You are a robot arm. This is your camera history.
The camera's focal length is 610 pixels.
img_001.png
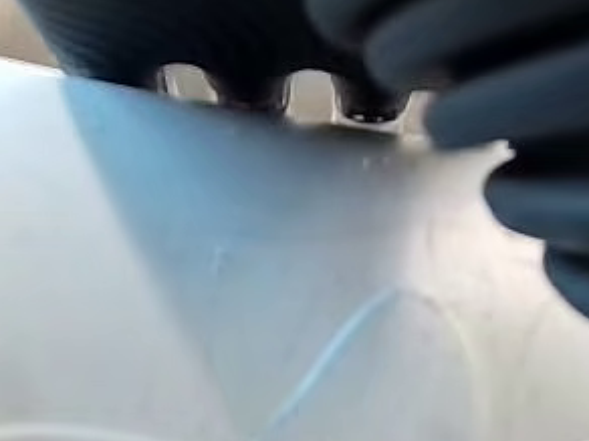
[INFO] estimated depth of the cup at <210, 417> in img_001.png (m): 0.08
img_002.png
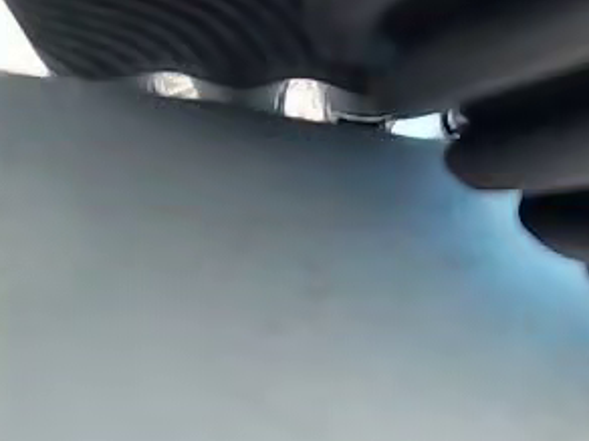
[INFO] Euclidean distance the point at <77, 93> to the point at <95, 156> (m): 0.01
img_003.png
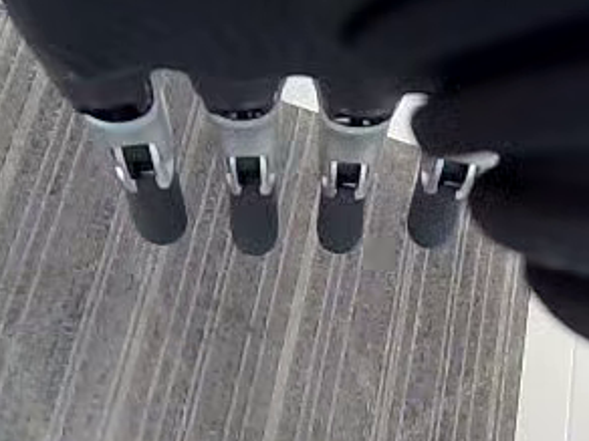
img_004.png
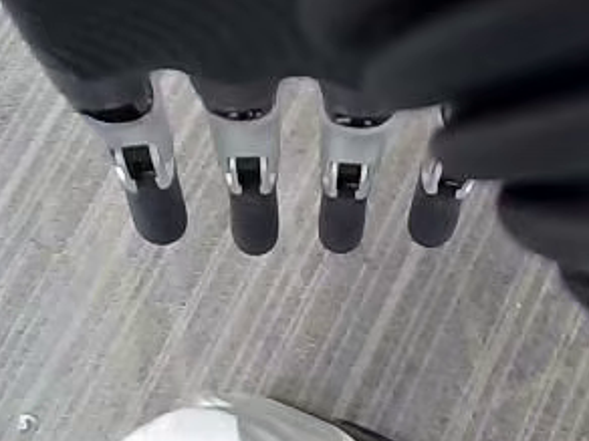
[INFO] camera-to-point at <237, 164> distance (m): 0.17
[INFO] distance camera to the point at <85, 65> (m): 0.09
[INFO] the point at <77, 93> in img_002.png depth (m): 0.09
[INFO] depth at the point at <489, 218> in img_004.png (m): 0.62
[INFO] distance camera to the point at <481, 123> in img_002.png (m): 0.07
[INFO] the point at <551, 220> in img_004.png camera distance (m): 0.07
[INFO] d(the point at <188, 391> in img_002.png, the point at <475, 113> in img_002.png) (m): 0.05
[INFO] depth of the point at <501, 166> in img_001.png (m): 0.07
